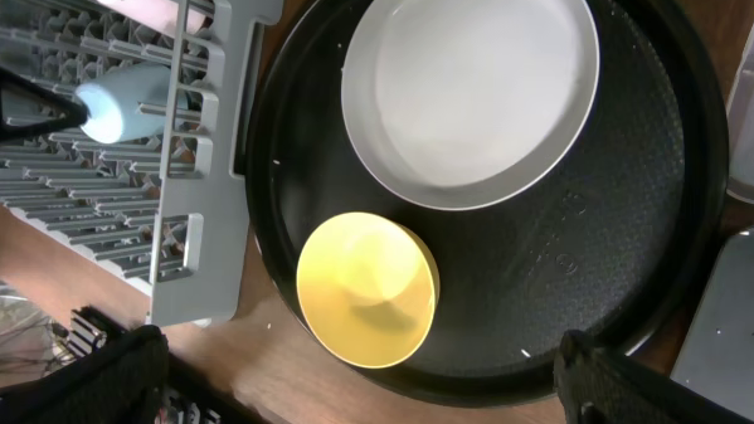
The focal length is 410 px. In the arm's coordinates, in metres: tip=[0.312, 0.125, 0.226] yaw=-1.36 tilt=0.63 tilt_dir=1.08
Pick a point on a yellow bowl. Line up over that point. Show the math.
Yellow bowl: pixel (366, 263)
Where the gripper would land: (516, 237)
Offset right in the image ≈ -0.123 m
Offset up in the image ≈ -0.032 m
Image right, in the arm's axes = (cos(yaw), sin(yaw)) = (cos(-1.36), sin(-1.36)) = (0.209, -0.978)
Image up, in the arm's axes = (-sin(yaw), cos(yaw)) = (0.978, 0.209)
Move = offset right · image right + offset up · image up = -0.123 · (0.209, -0.978) + (-0.032) · (0.978, 0.209) = (-0.057, 0.114) m
Target = tip + move = (0.312, 0.125) + (-0.057, 0.114) = (0.255, 0.239) m
Length of the move = √((-0.057)² + 0.114²) = 0.127 m
Already lined up (within 0.02 m)? 0.127 ≥ 0.02, so no
